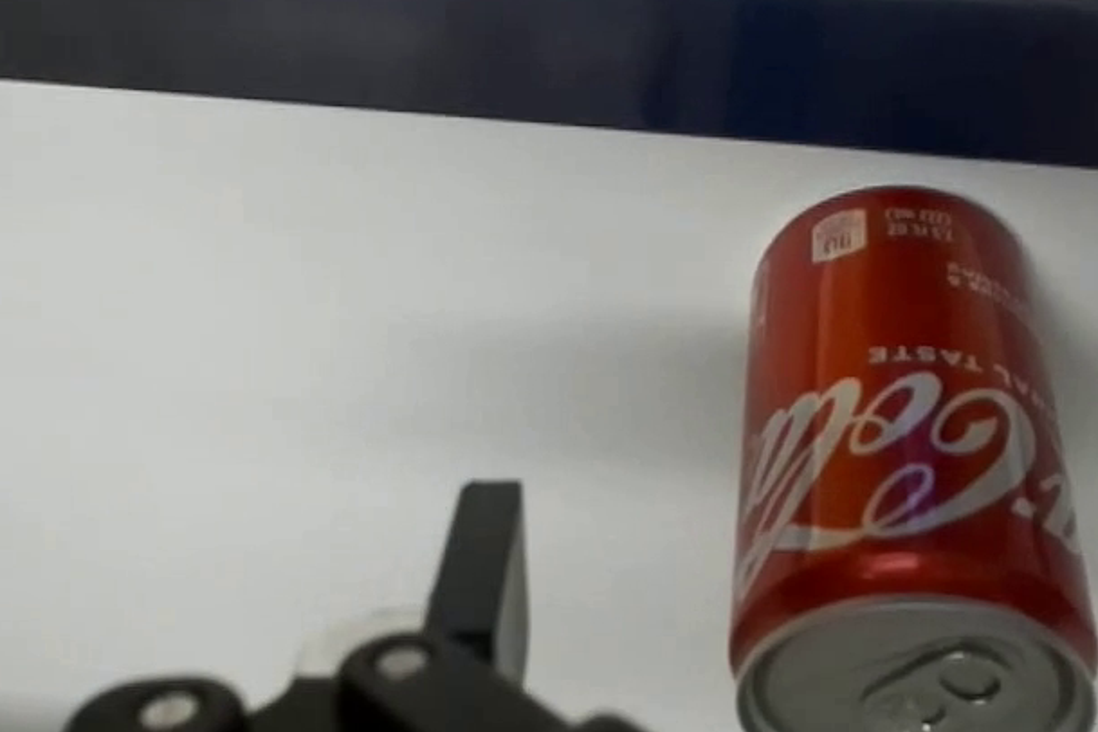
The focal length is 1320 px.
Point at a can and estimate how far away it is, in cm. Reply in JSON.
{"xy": [911, 595], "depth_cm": 18.9}
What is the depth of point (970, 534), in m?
0.194
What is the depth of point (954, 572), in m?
0.190
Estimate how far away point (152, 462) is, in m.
0.338
